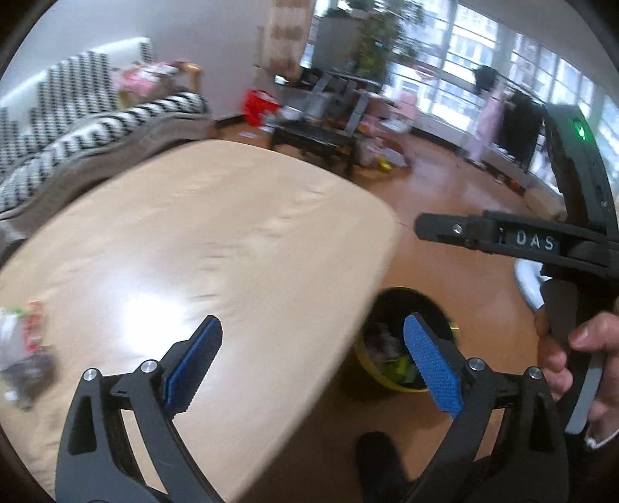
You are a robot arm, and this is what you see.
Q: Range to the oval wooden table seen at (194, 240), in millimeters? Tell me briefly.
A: The oval wooden table seen at (194, 240) sits about 270 millimetres away.
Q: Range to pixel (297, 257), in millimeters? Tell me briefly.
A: Pixel (297, 257) sits about 274 millimetres away.
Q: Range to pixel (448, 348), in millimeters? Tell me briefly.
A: Pixel (448, 348) sits about 77 millimetres away.
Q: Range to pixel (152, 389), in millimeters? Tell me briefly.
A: Pixel (152, 389) sits about 53 millimetres away.
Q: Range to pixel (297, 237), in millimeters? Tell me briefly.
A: Pixel (297, 237) sits about 298 millimetres away.
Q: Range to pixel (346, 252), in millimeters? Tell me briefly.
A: Pixel (346, 252) sits about 291 millimetres away.
